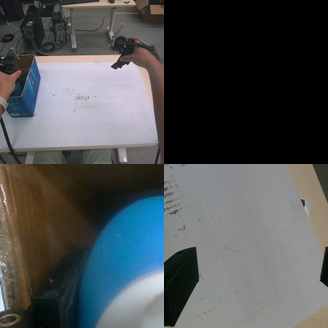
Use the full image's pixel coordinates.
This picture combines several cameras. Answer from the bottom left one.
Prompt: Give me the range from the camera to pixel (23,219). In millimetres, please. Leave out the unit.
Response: 87

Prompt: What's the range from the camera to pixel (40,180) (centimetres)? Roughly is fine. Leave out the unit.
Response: 10

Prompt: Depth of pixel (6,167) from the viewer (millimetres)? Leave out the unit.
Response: 80

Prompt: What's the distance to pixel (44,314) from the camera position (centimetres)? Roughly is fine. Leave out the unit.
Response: 7

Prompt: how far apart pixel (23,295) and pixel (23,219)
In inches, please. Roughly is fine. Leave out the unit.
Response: 1

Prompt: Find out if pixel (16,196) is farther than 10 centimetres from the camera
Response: Nope.

